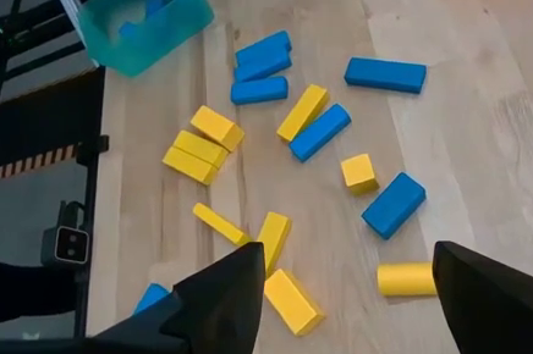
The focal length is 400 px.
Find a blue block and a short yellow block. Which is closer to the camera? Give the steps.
Blue block: pixel (395, 204), depth ~ 38.2 cm
Short yellow block: pixel (213, 125), depth ~ 48.8 cm
Comparison: 38.2 < 48.8
Answer: blue block
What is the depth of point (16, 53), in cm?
73.7
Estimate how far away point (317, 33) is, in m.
0.521
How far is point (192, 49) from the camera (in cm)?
58.7
